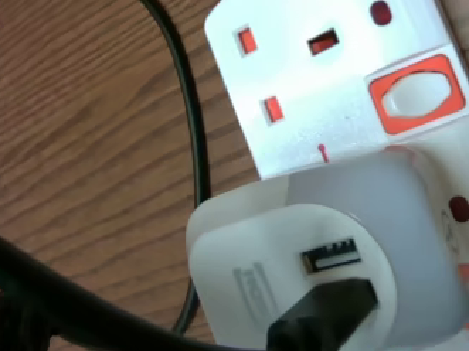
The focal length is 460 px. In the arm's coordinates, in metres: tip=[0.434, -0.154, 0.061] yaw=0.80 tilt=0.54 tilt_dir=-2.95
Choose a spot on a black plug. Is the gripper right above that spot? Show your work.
Black plug: pixel (312, 330)
Spot straight below the gripper: (291, 293)
Error right in the image ≈ 0.014 m
Error up in the image ≈ 0.005 m (as if seen from straight overhead; perspective puts the point's pixel below the landing spot)
Image right, in the arm's axes = (cos(yaw), sin(yaw)) = (cos(0.80), sin(0.80)) = (0.697, 0.717)
Image up, in the arm's axes = (-sin(yaw), cos(yaw)) = (-0.717, 0.697)
Move = error right * image right + error up * image up = 0.014 * (0.697, 0.717) + 0.005 * (-0.717, 0.697) = (0.006, 0.014) m
New position = tip + move = (0.434, -0.154) + (0.006, 0.014) = (0.440, -0.140) m
Distance to move = sqrt(0.006^2 + 0.014^2) = 0.015 m
Lined up (within 0.02 m)? 0.015 < 0.02, so yes
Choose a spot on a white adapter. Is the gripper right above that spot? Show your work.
White adapter: pixel (328, 224)
Spot straight below the gripper: (291, 293)
Error right in the image ≈ 0.009 m
Error up in the image ≈ 0.018 m
Image right, in the arm's axes = (cos(yaw), sin(yaw)) = (cos(0.80), sin(0.80)) = (0.697, 0.717)
Image up, in the arm's axes = (-sin(yaw), cos(yaw)) = (-0.717, 0.697)
Move = error right * image right + error up * image up = 0.009 * (0.697, 0.717) + 0.018 * (-0.717, 0.697) = (-0.007, 0.019) m
New position = tip + move = (0.434, -0.154) + (-0.007, 0.019) = (0.427, -0.135) m
Distance to move = sqrt((-0.007)^2 + 0.019^2) = 0.02025 m
Lined up (within 0.02 m)? 0.02025 >= 0.02, so no
